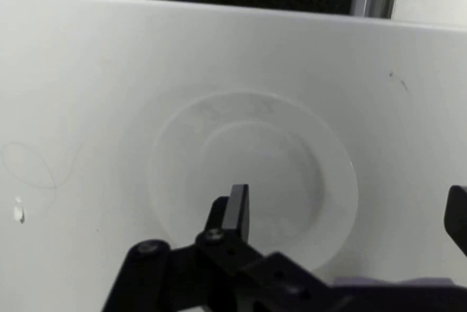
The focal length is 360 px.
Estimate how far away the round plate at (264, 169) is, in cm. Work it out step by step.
True size: about 19.0 cm
Edge pixels: (150, 157), (358, 194)
Apparent size = sqrt((358 - 150)^2 + (194 - 157)^2) = 211 px
Distance = focal length * true size / apparent size = 360 * 19.0 / 211 = 32.4 cm
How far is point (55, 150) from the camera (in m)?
0.363
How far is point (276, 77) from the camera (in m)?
0.295
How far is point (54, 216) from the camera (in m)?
0.395
